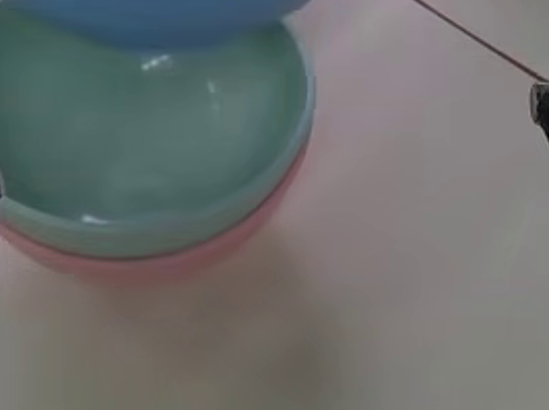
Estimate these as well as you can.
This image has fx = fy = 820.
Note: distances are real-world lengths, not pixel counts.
- Quick check: how far is the spot at pixel (312, 343) from the spot at pixel (52, 134)? A rough figure will do. Spell it out.
- five inches
- Is the spot at pixel (27, 211) less than 19 inches from the camera? (yes/no)
- yes
- Order the spot at pixel (438, 5) and the spot at pixel (312, 343) by distance to the camera: which is closest?
- the spot at pixel (312, 343)
- What's the straight distance from the spot at pixel (27, 211) over to the spot at pixel (349, 235)? A rough figure will do. Spell it out.
- five inches
- Along the viewing direction, how far away is the spot at pixel (52, 134)? A rough figure will do. Spell it out.
- twelve inches
- what is distance of the spot at pixel (203, 388) to the camera
A rough figure will do. Spell it out.
- eleven inches
- Checking: how far is the spot at pixel (349, 235) from my camera right now? A rough figure will do. Spell it out.
- twelve inches
